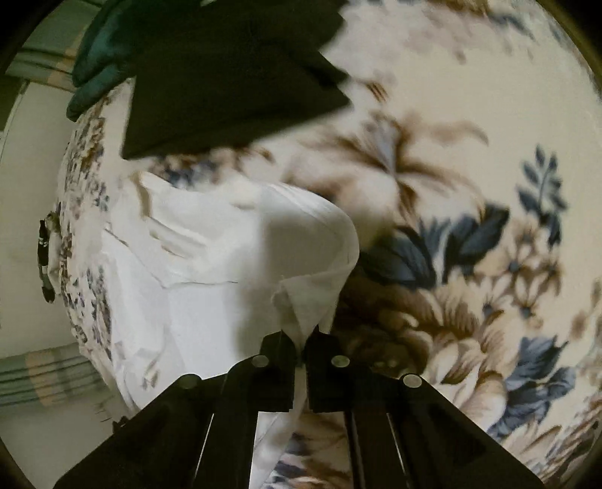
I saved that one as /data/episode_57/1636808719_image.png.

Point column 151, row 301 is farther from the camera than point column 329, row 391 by 131 mm.
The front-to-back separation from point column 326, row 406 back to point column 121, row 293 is 151 mm.
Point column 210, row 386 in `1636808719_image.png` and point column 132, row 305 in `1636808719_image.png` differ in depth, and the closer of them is point column 210, row 386 in `1636808719_image.png`.
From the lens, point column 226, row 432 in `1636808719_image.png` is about 48 mm away.
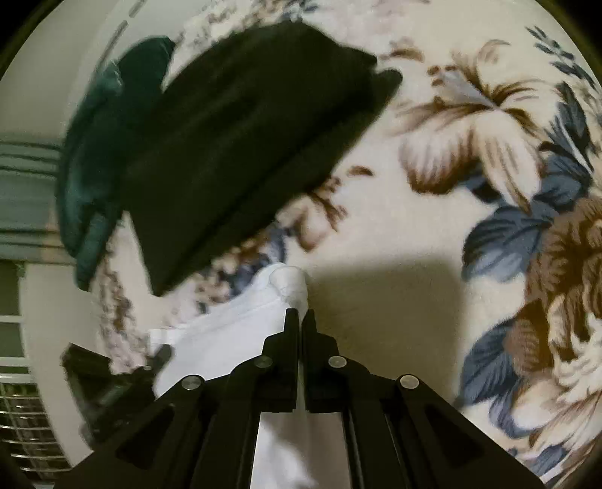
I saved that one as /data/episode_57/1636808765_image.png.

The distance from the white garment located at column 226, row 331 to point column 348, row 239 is 132 mm.
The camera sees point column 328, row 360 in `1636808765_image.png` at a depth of 76 mm.
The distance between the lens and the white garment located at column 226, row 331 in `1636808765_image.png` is 190 mm.
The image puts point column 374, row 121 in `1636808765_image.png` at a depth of 130 mm.
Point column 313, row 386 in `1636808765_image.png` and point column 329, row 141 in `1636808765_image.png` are 138 mm apart.
